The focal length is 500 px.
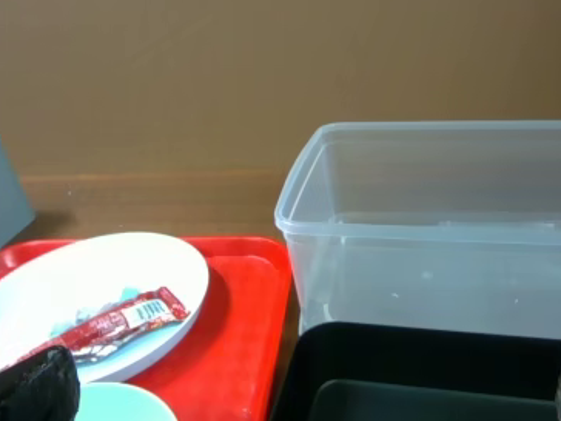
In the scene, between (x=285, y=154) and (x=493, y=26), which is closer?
(x=493, y=26)

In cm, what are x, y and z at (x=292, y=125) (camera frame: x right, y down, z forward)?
(1.5, -10.4, 60.9)

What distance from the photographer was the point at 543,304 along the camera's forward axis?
0.287 meters

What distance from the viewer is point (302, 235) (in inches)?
11.68

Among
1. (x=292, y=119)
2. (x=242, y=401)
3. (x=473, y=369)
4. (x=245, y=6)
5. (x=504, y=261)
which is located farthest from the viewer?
(x=292, y=119)

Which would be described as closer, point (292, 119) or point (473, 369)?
point (473, 369)

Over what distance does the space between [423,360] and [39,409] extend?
0.255 m

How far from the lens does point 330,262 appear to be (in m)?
0.304

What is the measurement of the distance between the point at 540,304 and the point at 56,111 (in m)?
0.601

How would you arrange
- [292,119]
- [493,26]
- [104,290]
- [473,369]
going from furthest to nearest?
[292,119] → [493,26] → [104,290] → [473,369]

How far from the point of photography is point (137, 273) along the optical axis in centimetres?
44.5

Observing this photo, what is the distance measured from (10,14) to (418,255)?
57.1 cm

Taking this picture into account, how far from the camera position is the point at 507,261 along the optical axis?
27.2 centimetres

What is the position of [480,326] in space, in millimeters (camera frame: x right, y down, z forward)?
(125, 72, 305)

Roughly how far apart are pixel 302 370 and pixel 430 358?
7.7cm

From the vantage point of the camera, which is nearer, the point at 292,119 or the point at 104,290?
the point at 104,290

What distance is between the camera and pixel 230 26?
562mm

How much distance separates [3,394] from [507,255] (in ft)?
0.834

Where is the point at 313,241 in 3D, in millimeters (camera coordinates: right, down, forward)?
(20, 18, 297)

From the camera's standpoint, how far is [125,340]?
364mm

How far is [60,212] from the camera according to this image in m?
0.593

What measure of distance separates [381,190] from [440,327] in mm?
174

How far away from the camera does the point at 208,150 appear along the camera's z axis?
64.4 centimetres
